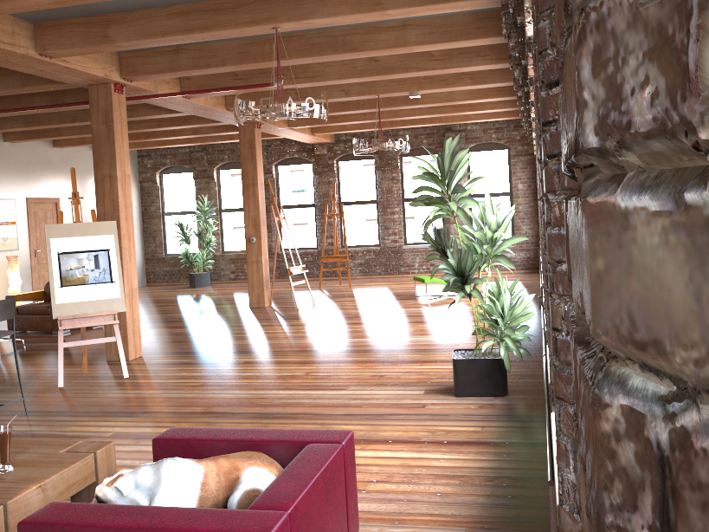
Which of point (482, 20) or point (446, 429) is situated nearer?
point (446, 429)

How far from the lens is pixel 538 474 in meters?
4.35

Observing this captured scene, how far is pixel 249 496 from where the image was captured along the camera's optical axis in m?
2.89

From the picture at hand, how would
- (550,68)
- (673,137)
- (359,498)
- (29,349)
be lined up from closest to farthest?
(673,137)
(550,68)
(359,498)
(29,349)

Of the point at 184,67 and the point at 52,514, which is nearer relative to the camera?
the point at 52,514

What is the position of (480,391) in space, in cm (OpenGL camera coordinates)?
(100, -99, -612)

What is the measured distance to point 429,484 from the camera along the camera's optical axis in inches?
169

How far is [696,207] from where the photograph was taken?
241 millimetres

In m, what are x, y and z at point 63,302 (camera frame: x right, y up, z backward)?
(-2.85, -0.36, -7.52)

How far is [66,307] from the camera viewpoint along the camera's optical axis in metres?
7.52

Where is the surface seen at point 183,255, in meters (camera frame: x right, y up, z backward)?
(-3.90, 0.25, -17.49)

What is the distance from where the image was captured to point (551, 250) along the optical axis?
1711 millimetres

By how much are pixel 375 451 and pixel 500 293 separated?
6.89 ft

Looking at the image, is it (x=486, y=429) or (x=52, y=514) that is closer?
(x=52, y=514)

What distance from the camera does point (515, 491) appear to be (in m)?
4.11

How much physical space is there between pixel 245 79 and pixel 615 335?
9.63m

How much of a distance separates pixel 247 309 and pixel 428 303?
2993 millimetres

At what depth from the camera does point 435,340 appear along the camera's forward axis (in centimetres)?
878

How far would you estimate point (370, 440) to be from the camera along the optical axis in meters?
5.15

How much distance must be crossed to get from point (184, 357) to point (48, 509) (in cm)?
610

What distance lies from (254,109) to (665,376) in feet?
20.1

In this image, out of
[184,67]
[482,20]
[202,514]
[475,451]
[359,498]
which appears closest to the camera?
[202,514]

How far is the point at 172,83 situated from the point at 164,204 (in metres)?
9.38
